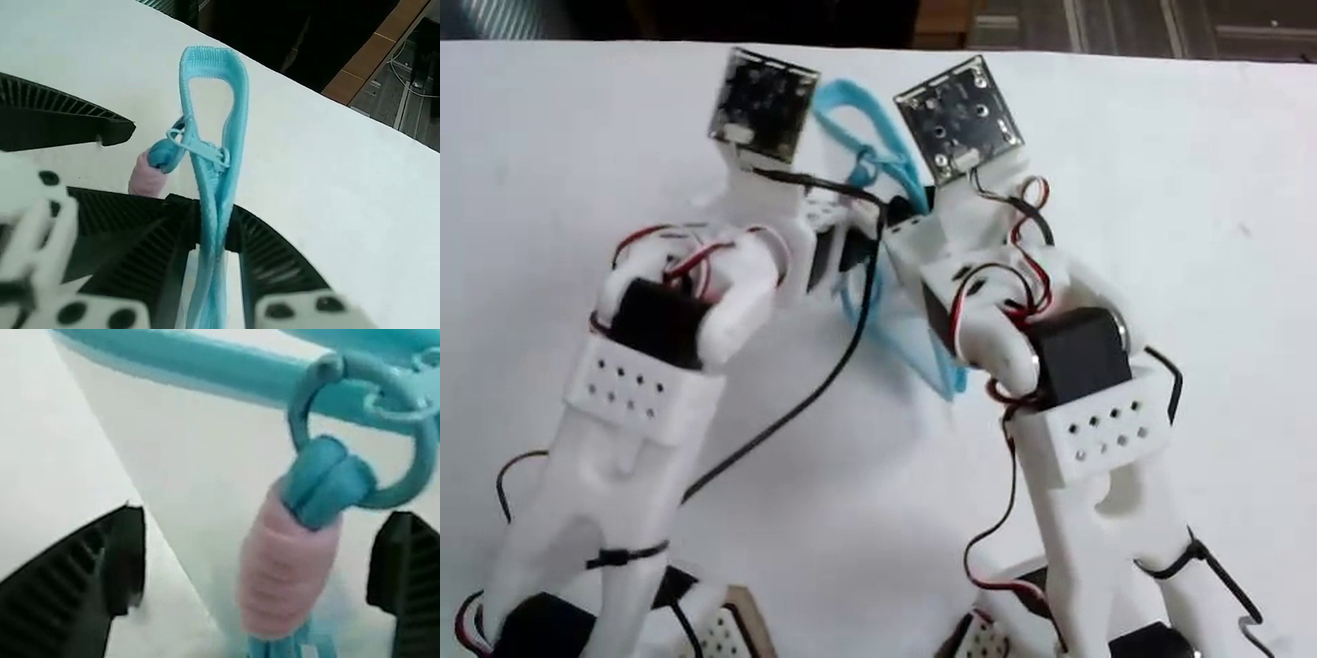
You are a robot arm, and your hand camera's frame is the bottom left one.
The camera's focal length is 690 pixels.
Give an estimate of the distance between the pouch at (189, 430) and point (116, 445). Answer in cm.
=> roughly 3.5 centimetres
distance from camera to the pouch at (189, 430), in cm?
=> 32.4 centimetres or so.
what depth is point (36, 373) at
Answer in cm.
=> 32.4 centimetres, roughly.
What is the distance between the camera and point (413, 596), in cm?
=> Close to 10.5 centimetres.
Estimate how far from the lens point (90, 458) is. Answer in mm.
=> It's 314 millimetres away.
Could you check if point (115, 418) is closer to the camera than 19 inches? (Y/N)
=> Y.
